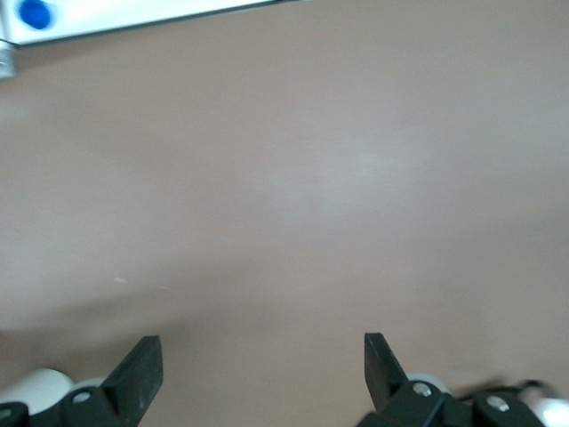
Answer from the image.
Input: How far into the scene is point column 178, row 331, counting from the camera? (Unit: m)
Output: Depth: 0.514 meters.
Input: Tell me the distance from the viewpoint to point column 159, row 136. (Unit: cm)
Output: It's 51.1 centimeters away.
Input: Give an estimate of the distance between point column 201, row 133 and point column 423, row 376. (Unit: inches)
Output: I get 20.1 inches.
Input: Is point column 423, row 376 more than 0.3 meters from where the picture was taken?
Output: yes
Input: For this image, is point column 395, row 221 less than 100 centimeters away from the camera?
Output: yes
